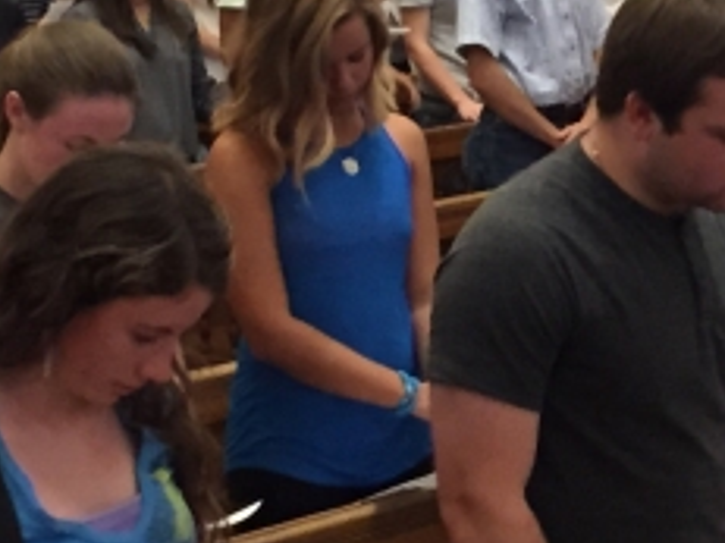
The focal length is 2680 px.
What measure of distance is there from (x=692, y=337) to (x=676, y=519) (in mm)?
206

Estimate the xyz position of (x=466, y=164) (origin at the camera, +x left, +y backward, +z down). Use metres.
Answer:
(-0.28, -7.38, -0.29)

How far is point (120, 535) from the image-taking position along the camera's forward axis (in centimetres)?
270

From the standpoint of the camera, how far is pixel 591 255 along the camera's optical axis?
290 cm

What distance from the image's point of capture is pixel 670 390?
9.75 feet

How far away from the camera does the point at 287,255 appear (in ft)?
13.5

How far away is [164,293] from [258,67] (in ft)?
4.95

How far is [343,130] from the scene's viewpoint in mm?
4116

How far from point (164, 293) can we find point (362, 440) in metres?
1.59

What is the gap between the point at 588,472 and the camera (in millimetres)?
2979

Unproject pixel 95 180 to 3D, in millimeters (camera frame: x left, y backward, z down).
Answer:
(258, -2646, -89)

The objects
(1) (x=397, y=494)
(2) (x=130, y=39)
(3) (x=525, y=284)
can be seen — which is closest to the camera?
(3) (x=525, y=284)

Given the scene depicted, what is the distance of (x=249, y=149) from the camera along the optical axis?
13.2 feet

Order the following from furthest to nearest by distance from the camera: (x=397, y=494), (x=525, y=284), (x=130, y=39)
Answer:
(x=130, y=39)
(x=397, y=494)
(x=525, y=284)

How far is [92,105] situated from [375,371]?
67 centimetres

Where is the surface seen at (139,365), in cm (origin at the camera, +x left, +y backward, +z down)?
(21, -264, 9)

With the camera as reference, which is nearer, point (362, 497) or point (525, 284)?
point (525, 284)

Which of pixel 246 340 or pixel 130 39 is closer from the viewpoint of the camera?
pixel 246 340

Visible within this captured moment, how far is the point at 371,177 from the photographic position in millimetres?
4155

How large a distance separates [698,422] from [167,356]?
677mm

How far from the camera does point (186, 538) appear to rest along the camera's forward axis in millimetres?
2797

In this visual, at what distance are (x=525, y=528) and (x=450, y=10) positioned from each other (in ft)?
17.7
